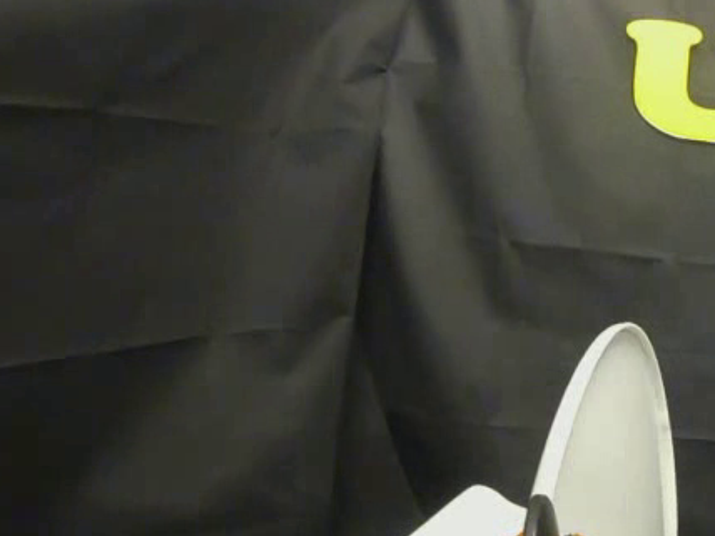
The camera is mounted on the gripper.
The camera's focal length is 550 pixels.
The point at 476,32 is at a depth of 101.2 cm.
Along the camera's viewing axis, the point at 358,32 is 98.3 cm out.
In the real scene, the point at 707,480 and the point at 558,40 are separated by 106.6 cm, point to point.
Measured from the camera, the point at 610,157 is 93.1 cm away.
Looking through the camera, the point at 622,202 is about 91.9 cm away.
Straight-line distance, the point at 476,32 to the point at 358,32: 24.1 cm.
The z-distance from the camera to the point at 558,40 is 97.3 cm.
